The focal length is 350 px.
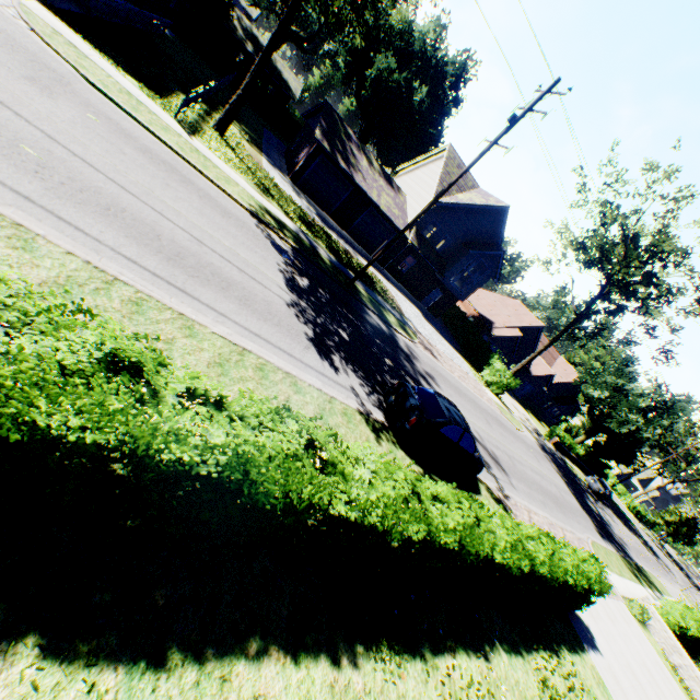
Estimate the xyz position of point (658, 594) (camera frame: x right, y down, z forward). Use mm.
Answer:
(23684, 18738, 26828)

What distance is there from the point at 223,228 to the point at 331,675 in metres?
11.5

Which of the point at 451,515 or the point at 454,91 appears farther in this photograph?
the point at 454,91

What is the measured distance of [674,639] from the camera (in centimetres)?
1734

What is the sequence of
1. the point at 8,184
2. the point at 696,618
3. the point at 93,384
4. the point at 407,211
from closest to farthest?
the point at 93,384, the point at 8,184, the point at 696,618, the point at 407,211

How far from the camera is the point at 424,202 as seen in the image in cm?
3056

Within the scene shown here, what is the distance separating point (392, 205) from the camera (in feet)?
97.6

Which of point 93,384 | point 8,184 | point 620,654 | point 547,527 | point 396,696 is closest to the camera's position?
point 93,384

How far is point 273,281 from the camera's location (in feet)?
38.4

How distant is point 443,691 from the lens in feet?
19.0

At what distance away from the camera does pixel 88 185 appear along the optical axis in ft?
25.1

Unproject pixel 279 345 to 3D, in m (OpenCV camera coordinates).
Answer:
(-1.87, -0.13, 9.26)

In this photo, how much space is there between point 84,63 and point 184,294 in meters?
10.6

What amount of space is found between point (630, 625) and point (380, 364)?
17.0 metres

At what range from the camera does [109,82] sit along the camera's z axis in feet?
40.0

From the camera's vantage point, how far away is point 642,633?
54.9ft

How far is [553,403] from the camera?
166 ft

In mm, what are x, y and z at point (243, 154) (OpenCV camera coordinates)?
(-6270, -11479, 20578)

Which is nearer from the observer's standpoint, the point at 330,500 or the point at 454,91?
the point at 330,500

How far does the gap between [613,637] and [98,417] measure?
62.9 ft

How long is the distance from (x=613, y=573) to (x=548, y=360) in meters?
34.5

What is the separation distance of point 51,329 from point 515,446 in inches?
1010

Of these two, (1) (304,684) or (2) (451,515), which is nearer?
(1) (304,684)
